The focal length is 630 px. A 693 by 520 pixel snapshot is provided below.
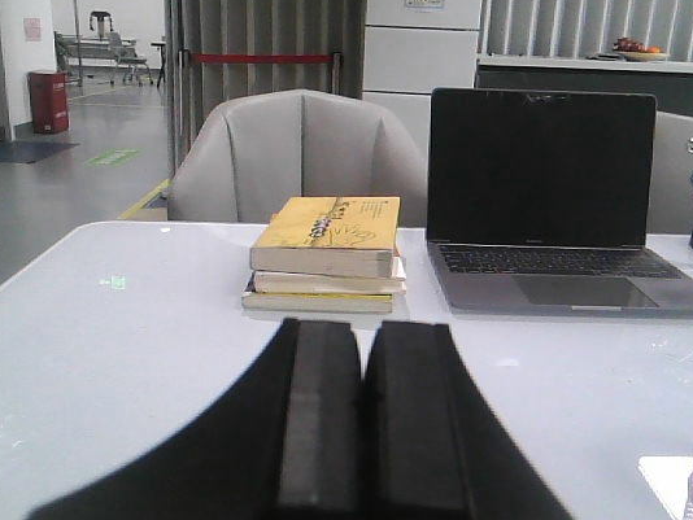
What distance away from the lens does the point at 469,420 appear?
3.46 inches

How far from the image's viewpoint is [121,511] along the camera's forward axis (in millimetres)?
66

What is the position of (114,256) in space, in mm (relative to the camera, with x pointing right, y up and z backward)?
(-283, 5, -791)

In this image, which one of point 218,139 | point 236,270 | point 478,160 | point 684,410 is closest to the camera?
point 684,410

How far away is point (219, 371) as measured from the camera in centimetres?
54.3

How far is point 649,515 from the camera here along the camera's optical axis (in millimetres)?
393

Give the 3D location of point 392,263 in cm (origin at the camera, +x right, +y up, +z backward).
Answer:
(4.9, -0.4, -67.4)

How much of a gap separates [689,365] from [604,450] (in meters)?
0.18

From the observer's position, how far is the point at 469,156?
0.83 meters

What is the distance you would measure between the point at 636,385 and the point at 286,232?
373mm

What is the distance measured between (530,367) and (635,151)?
42.6 cm

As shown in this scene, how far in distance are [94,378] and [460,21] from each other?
2.95 metres

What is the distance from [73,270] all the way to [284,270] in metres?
0.26

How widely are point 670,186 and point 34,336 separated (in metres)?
1.02

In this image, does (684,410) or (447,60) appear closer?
(684,410)

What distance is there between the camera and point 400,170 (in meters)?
1.16

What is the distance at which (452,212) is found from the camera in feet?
2.76

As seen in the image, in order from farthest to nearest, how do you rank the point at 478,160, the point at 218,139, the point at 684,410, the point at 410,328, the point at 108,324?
the point at 218,139
the point at 478,160
the point at 108,324
the point at 684,410
the point at 410,328

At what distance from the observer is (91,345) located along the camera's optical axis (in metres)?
0.58

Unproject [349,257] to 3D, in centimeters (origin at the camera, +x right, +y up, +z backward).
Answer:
(0.3, 0.3, -63.9)

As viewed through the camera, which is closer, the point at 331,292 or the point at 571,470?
the point at 571,470

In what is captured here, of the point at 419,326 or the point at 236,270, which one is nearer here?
the point at 419,326

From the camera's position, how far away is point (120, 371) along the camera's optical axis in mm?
540
